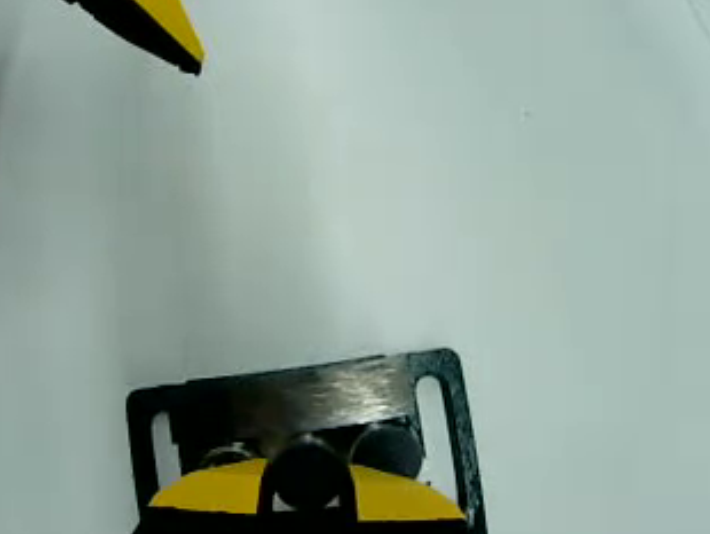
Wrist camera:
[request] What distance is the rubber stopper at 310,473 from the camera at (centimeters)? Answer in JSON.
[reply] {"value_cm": 12.1}
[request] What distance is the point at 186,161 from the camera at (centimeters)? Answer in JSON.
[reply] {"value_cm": 22.0}
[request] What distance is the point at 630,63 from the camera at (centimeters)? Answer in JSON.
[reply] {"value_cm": 26.8}
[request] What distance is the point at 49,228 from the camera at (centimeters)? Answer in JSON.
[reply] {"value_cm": 20.4}
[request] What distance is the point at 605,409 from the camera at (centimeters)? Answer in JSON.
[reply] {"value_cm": 20.3}
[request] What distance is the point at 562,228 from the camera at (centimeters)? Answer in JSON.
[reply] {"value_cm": 22.7}
